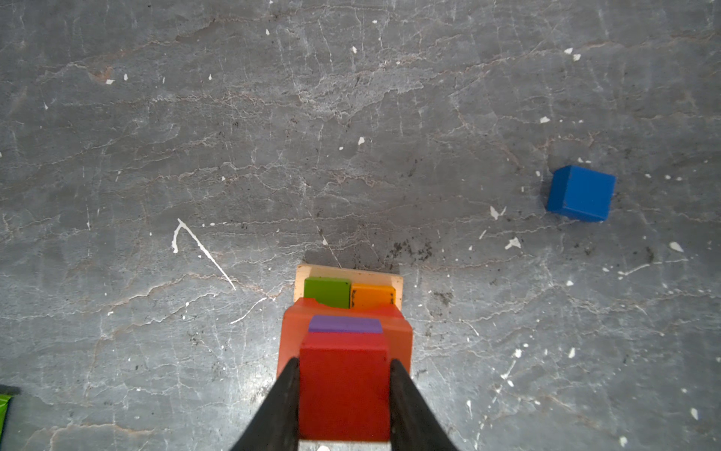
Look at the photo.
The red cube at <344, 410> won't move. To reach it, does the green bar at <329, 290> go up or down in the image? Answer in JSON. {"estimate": "down"}
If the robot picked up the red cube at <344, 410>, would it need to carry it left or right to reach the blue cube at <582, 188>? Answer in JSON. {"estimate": "right"}
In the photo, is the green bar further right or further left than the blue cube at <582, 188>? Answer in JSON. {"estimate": "left"}
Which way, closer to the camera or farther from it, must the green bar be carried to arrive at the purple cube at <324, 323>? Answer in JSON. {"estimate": "closer"}
